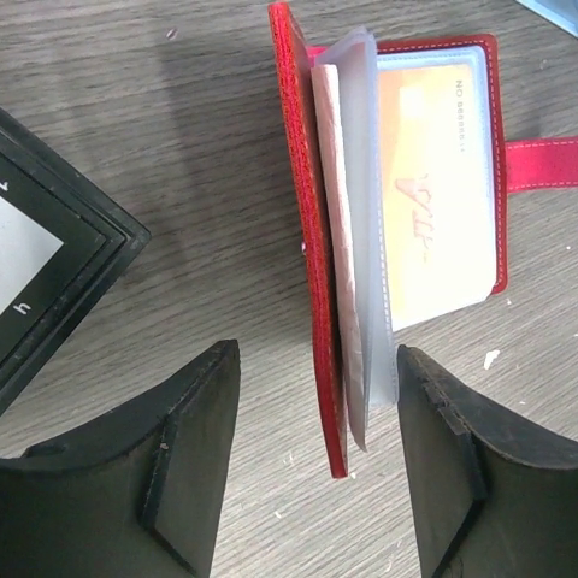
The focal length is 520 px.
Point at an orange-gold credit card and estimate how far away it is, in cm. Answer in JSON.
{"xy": [436, 151], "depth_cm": 18.2}
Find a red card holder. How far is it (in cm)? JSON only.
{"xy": [543, 163], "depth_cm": 21.4}
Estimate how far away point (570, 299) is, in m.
0.26
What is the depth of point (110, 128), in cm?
14.4
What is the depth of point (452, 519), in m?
0.08
